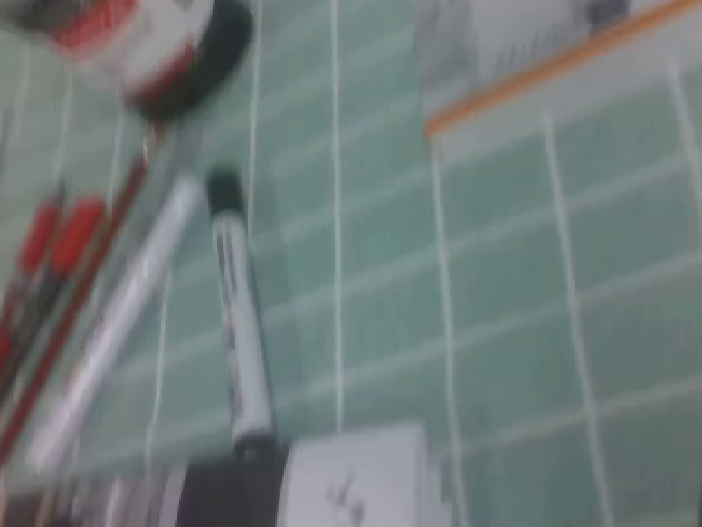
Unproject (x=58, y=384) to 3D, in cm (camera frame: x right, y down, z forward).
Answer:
(-13.7, 5.7, 51.5)

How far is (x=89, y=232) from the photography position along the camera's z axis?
1.817 ft

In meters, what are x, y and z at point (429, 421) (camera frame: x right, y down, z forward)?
(0.027, 0.053, 0.370)

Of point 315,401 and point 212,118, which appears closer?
point 315,401

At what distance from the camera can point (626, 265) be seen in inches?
13.77

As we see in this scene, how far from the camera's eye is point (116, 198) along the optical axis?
1.830 ft

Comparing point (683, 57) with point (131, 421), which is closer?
point (683, 57)

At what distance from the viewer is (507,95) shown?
0.395 meters

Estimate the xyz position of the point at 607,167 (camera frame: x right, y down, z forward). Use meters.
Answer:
(0.087, -0.033, 0.373)

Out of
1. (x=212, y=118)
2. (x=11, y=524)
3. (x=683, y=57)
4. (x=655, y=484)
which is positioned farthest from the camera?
(x=212, y=118)

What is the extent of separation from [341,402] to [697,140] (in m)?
0.154

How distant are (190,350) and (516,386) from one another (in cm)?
16.5

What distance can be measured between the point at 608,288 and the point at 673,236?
0.085 ft

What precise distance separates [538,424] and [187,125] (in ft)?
0.912

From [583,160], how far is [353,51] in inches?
5.97

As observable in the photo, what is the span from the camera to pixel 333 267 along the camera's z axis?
0.435 meters

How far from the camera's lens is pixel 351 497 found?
0.352m

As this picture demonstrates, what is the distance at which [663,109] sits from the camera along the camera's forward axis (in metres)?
0.370

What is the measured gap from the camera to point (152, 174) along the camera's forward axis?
54.9 cm

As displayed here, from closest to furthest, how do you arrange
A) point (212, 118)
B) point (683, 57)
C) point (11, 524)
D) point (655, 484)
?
point (655, 484), point (683, 57), point (11, 524), point (212, 118)

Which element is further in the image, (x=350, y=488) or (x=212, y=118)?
(x=212, y=118)

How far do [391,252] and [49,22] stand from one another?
0.208 metres

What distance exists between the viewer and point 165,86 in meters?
0.539
